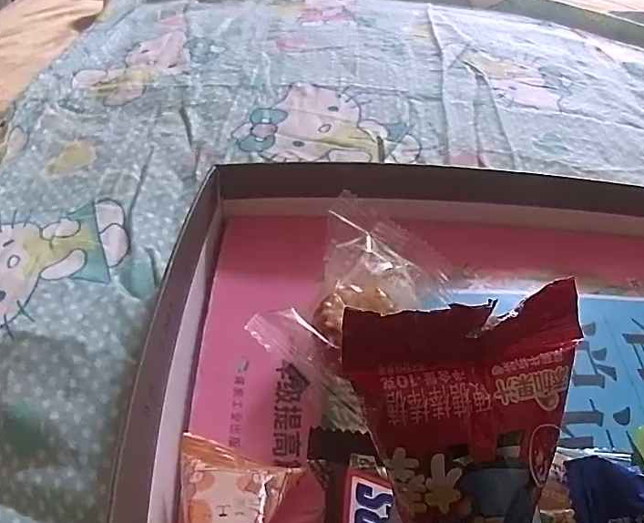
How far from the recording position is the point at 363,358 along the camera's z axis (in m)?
0.066

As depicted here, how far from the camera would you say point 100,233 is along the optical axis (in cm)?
26.1

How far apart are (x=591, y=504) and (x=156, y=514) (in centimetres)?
12.3

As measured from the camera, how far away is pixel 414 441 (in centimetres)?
6.5

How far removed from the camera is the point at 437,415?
0.064 metres

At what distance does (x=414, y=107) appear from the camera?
359 mm

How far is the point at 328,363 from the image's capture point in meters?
0.176

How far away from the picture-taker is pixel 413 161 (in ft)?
1.026

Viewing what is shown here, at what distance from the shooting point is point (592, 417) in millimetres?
179

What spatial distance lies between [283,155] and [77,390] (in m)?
0.174

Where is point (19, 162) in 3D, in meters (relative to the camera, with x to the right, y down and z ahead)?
(-0.191, -0.068, 0.312)

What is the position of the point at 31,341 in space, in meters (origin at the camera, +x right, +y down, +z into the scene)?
(-0.117, 0.025, 0.201)

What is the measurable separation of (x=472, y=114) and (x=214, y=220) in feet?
0.645

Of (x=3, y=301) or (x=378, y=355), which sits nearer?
(x=378, y=355)

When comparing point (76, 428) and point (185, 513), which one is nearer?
point (185, 513)

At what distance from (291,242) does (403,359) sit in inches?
7.38

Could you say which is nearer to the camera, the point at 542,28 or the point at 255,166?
the point at 255,166
